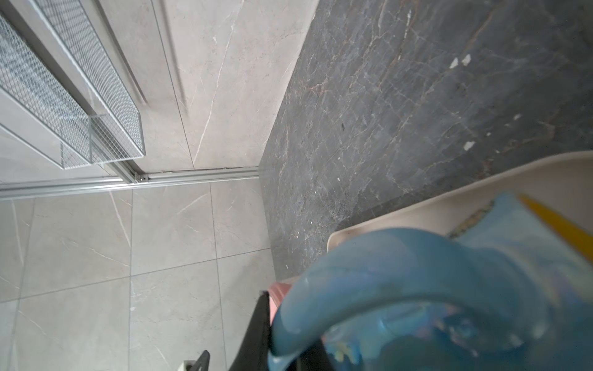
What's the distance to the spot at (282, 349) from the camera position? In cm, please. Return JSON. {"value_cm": 6.6}
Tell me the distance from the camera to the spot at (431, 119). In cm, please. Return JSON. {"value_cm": 16.0}
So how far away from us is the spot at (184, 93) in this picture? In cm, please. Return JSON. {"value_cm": 43.6}
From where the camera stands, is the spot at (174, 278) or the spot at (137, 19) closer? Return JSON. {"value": "spot at (137, 19)"}
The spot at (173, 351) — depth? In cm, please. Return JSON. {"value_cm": 59.7}
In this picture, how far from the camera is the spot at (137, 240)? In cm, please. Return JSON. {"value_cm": 65.9}
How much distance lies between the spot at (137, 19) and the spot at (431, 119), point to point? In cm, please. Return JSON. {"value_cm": 39.7}
